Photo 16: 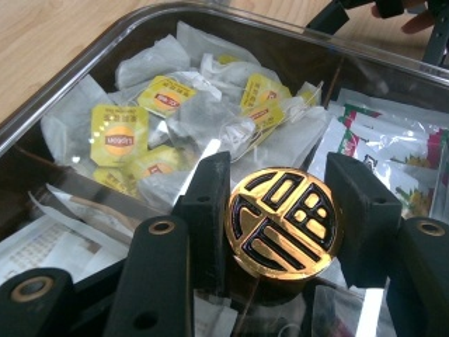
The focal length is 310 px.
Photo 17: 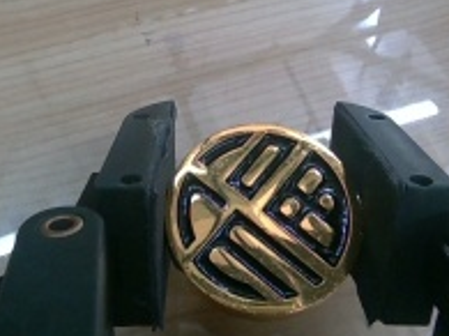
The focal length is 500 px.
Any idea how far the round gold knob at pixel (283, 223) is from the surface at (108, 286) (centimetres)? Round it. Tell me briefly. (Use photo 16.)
About 5 cm, straight-line.
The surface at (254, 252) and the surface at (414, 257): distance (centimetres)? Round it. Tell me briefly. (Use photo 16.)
Roughly 4 cm in a straight line.
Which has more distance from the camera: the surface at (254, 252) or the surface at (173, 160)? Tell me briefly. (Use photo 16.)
the surface at (173, 160)
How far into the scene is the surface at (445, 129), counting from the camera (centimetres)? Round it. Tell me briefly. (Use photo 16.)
About 17 cm.
